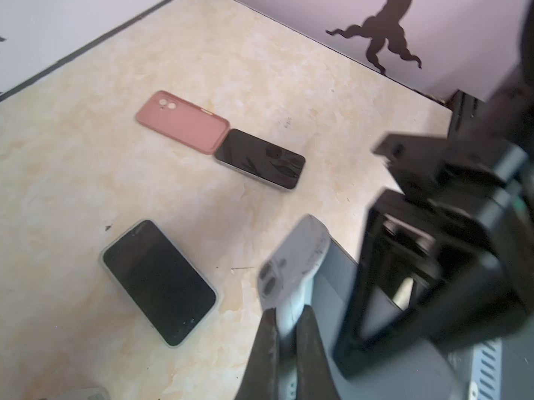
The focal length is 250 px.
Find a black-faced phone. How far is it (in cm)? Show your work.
Pixel: (172, 293)
Edges: (123, 235), (197, 324)
Size in the image = √((197 - 123)² + (324 - 235)²) = 116 px
True size ≈ 14.6 cm
Distance = focal length × true size / size in the image = 250 × 14.6 / 116 = 31.5 cm
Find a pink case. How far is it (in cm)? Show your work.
Pixel: (174, 117)
Edges: (145, 103), (223, 140)
Size in the image = √((223 - 145)² + (140 - 103)²) = 86 px
True size ≈ 15.6 cm
Distance = focal length × true size / size in the image = 250 × 15.6 / 86 = 45.3 cm
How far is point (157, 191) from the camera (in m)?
0.379
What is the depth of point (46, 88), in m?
0.439
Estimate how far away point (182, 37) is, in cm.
55.3
